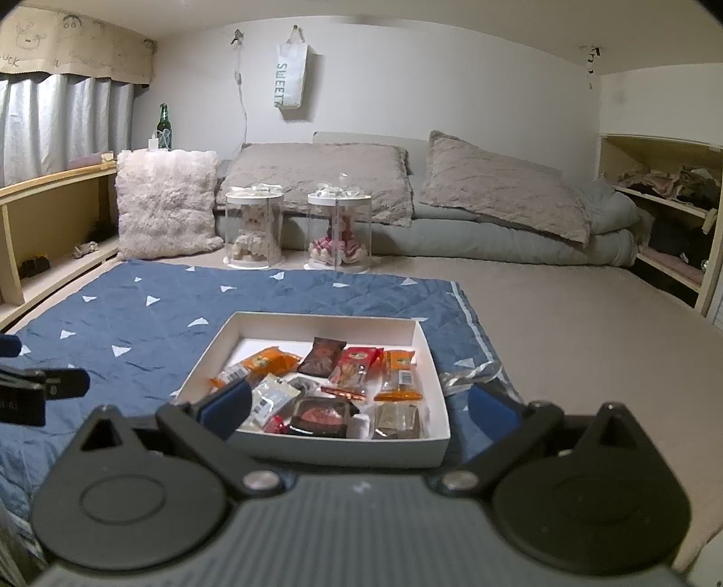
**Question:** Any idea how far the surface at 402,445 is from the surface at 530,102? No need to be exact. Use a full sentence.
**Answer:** A string stretched from the surface at 402,445 to the surface at 530,102 would measure 1596 mm.

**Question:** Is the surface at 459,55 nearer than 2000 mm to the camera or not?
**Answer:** yes

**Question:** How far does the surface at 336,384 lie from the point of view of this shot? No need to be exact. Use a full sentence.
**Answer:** In this image, the depth of the surface at 336,384 is roughly 439 mm.

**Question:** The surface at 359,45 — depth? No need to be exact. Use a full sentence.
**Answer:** The camera's distance to the surface at 359,45 comes out to 1128 mm.

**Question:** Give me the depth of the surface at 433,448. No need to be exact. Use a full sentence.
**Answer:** The camera sees the surface at 433,448 at a depth of 327 mm.

